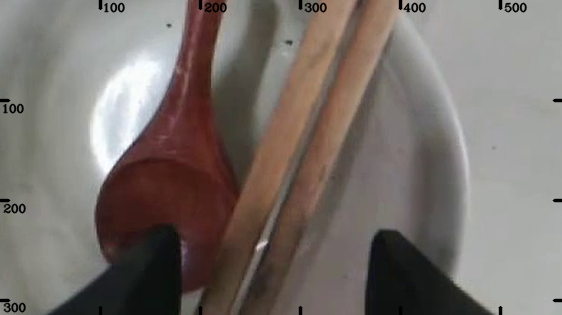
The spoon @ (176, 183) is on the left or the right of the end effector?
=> Left
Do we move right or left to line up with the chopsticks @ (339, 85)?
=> Right
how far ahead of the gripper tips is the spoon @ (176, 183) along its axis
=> 1.4 in
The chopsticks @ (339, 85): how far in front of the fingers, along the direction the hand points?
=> 0.7 in
